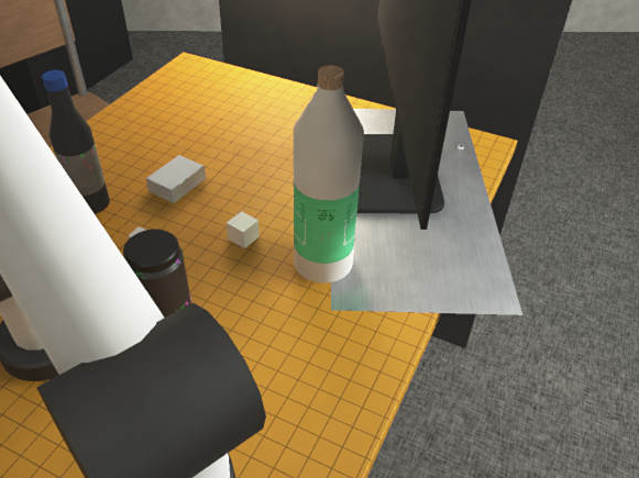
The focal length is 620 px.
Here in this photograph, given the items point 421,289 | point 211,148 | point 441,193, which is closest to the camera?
point 421,289

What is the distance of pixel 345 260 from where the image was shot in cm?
89.2

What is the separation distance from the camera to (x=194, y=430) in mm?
328

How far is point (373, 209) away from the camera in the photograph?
1.014 m

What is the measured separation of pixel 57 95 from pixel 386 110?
63.2 centimetres

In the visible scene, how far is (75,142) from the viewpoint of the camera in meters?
0.910

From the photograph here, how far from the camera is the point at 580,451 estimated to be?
64.65 inches

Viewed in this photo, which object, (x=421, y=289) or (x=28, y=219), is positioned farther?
(x=421, y=289)

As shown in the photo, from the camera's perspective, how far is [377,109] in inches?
49.39

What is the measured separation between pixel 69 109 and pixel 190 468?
69.9cm

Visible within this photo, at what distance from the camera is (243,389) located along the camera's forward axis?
343 mm

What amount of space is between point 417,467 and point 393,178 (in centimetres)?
87.4

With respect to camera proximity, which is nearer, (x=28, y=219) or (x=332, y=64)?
(x=28, y=219)

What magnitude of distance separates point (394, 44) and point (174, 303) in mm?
537

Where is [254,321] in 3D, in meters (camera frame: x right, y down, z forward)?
(-0.089, 0.113, 0.849)

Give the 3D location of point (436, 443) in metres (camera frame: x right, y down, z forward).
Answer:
(0.308, 0.540, 1.646)

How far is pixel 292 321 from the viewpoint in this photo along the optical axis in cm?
85.1

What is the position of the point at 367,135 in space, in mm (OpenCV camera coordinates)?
(90, -192, 1167)

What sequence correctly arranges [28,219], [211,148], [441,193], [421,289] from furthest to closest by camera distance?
1. [211,148]
2. [441,193]
3. [421,289]
4. [28,219]

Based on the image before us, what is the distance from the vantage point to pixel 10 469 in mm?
685

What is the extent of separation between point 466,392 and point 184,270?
1.193 m

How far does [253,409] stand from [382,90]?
3.946ft

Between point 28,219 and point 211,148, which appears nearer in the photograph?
point 28,219
